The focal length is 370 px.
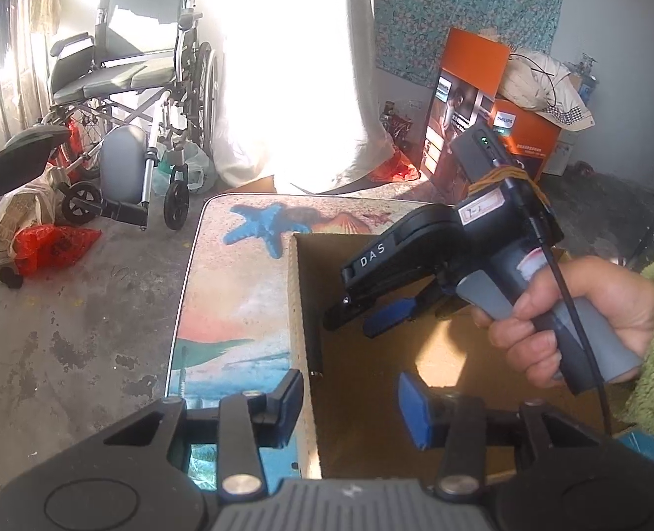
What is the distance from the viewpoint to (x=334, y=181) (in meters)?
1.33

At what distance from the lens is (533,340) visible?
0.582 feet

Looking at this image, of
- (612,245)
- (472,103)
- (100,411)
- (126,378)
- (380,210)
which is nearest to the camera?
(380,210)

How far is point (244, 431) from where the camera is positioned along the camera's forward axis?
0.254 feet

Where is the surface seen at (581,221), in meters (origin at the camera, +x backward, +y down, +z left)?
(-1.677, -0.269, -1.396)

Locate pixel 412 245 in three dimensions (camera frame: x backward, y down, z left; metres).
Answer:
(-0.215, -0.012, -0.051)

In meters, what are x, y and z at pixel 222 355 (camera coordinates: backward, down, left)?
(-0.346, 0.087, 0.105)

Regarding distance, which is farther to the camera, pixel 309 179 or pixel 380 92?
pixel 380 92

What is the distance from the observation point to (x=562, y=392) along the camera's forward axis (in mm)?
341

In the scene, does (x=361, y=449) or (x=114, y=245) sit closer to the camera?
(x=361, y=449)

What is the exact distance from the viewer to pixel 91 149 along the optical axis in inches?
50.37

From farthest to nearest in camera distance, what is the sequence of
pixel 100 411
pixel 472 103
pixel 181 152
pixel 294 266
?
1. pixel 472 103
2. pixel 181 152
3. pixel 100 411
4. pixel 294 266

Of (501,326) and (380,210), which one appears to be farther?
(380,210)

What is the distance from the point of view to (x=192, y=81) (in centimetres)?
119.7

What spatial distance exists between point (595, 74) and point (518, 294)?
267.3 centimetres

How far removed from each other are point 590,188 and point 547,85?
1313mm

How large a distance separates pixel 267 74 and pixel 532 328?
3.768ft

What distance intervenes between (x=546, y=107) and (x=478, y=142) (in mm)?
1379

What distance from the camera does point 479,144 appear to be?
20.6cm

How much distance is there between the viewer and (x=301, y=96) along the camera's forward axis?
1088 mm

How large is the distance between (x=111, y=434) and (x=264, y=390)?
0.26 meters

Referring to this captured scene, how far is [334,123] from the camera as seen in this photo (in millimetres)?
1142

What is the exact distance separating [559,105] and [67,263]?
6.436 feet
